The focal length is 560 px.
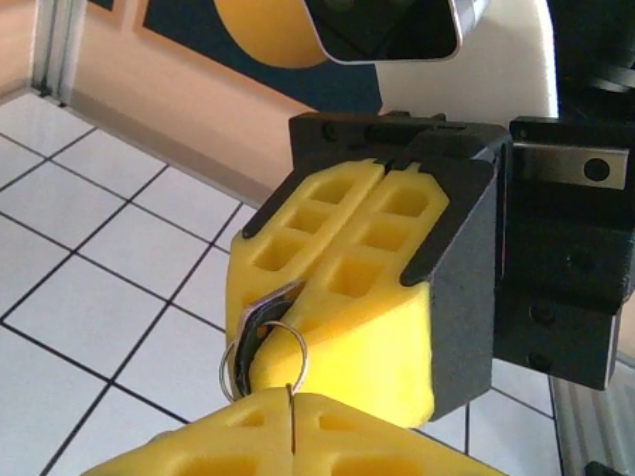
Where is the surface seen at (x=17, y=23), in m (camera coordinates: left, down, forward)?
(0.353, -0.253, 0.626)

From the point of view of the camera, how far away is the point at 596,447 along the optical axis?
59.3 cm

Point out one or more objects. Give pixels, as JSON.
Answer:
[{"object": "keyring", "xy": [304, 355]}]

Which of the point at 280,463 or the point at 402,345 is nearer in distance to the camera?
the point at 280,463

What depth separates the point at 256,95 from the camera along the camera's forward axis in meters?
0.683

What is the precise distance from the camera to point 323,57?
0.639 m

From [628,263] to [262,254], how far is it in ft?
0.293

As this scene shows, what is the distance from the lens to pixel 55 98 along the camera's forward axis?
719 millimetres

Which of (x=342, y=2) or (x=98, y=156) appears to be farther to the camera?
(x=98, y=156)

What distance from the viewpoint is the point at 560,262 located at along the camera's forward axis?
0.150m

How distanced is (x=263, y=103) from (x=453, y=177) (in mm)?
585

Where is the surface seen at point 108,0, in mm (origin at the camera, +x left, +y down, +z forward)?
(257, -292, 660)

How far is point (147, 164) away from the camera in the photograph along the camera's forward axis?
64.5 cm

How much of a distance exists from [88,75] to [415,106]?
26.15 inches

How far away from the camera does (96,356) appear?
17.13 inches

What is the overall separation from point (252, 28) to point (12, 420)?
476 mm

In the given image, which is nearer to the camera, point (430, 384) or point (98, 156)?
point (430, 384)

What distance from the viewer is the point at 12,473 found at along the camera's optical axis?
348mm
